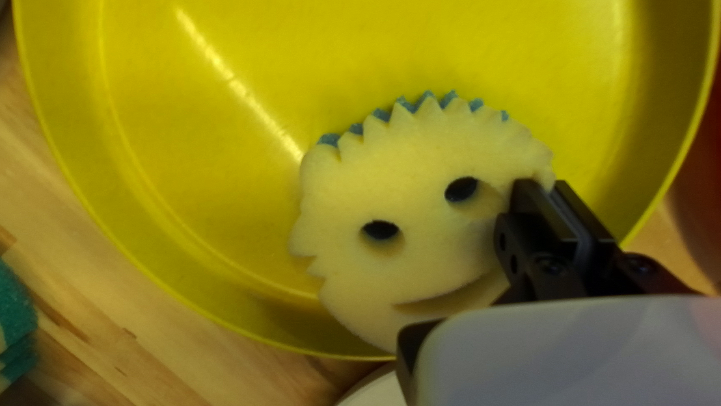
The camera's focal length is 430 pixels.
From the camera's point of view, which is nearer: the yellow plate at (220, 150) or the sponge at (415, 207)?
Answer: sponge
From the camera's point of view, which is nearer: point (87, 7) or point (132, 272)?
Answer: point (87, 7)
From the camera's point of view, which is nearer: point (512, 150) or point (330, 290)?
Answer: point (512, 150)
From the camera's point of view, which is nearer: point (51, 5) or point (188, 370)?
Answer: point (51, 5)
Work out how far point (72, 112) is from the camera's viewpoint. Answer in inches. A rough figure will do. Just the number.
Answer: 7
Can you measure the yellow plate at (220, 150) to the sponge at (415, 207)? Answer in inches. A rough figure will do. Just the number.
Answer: 4
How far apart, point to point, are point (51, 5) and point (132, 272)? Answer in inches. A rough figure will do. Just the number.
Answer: 5
